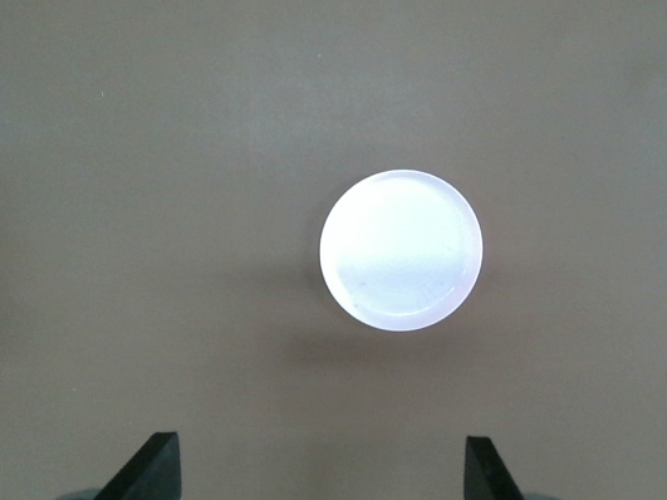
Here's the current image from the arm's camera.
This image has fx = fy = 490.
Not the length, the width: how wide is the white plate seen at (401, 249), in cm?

18.4 cm.

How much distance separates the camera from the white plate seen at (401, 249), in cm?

56.6 cm.

